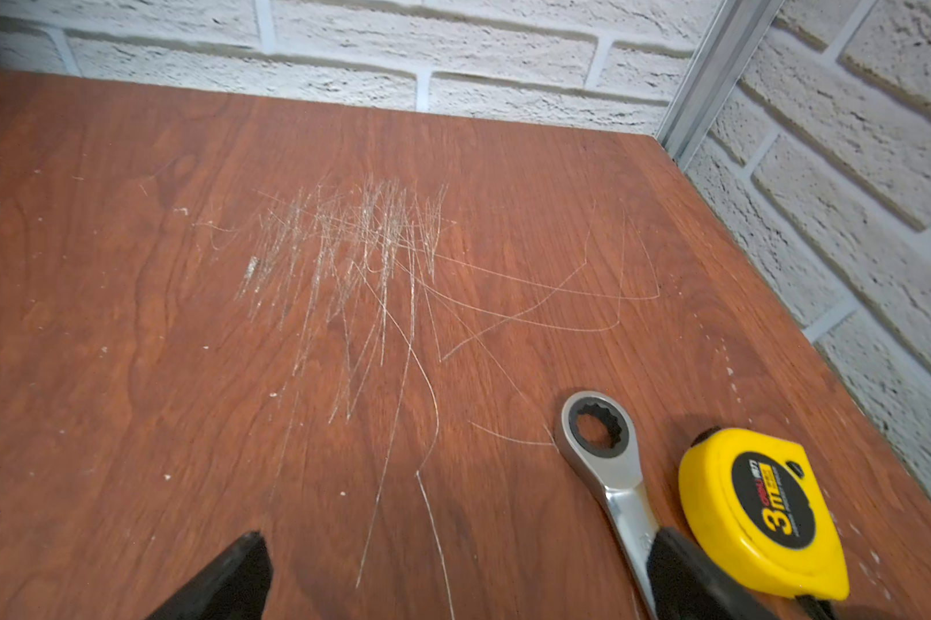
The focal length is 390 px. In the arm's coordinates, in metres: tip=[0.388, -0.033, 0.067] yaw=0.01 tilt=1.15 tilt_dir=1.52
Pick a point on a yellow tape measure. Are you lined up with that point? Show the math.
Yellow tape measure: pixel (762, 513)
Going straight down, the gripper lands at: (442, 591)
Error right in the picture ≈ 0.125 m
Error up in the picture ≈ 0.026 m
Picture right, in the arm's axes = (cos(yaw), sin(yaw)) = (cos(0.01), sin(0.01)) = (1.000, 0.010)
Picture up, in the arm's axes = (-sin(yaw), cos(yaw)) = (-0.010, 1.000)
Move = error right · picture right + error up · picture up = 0.125 · (1.000, 0.010) + 0.026 · (-0.010, 1.000) = (0.125, 0.027) m
New position = tip + move = (0.388, -0.033) + (0.125, 0.027) = (0.513, -0.006) m
Length of the move = √(0.125² + 0.027²) = 0.128 m
Lined up (within 0.02 m)? 0.128 ≥ 0.02, so no
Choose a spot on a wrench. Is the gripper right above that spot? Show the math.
Wrench: pixel (610, 466)
Going straight down, the gripper lands at: (442, 591)
Error right in the picture ≈ 0.069 m
Error up in the picture ≈ 0.043 m
Picture right, in the arm's axes = (cos(yaw), sin(yaw)) = (cos(0.01), sin(0.01)) = (1.000, 0.010)
Picture up, in the arm's axes = (-sin(yaw), cos(yaw)) = (-0.010, 1.000)
Move = error right · picture right + error up · picture up = 0.069 · (1.000, 0.010) + 0.043 · (-0.010, 1.000) = (0.069, 0.044) m
New position = tip + move = (0.388, -0.033) + (0.069, 0.044) = (0.457, 0.011) m
Length of the move = √(0.069² + 0.044²) = 0.082 m
Lined up (within 0.02 m)? 0.082 ≥ 0.02, so no
